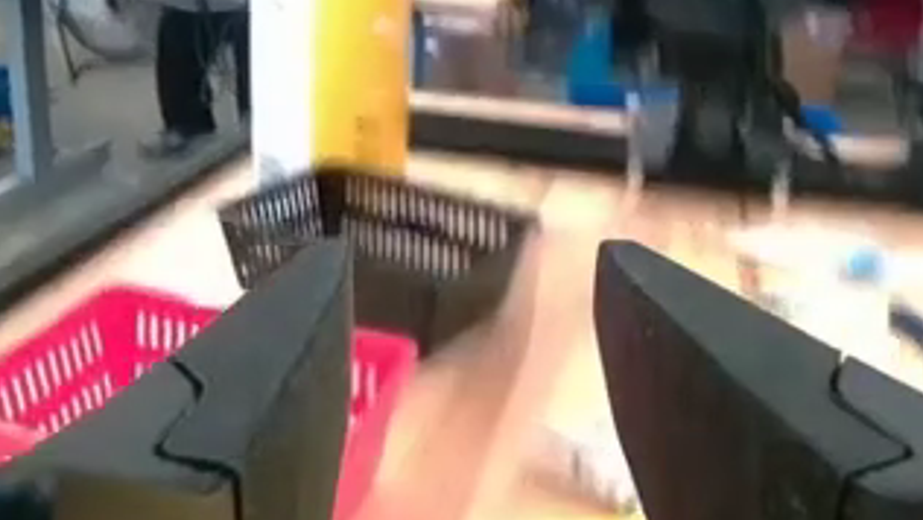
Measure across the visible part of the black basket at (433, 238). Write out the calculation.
True size ~ 16.6 cm
Opposite edges: (220, 210), (507, 292)
Size in the image = sqrt((507 - 220)**2 + (292 - 210)**2) = 298 px
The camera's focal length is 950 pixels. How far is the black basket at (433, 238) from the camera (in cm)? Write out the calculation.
Depth = focal length * true size / size in the image = 950 * 16.6 / 298 = 52.9 cm
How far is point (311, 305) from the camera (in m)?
0.087
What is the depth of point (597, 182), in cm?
73.6
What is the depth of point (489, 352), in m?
0.488
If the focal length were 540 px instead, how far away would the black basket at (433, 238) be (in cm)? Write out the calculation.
Depth = focal length * true size / size in the image = 540 * 16.6 / 298 = 30.1 cm
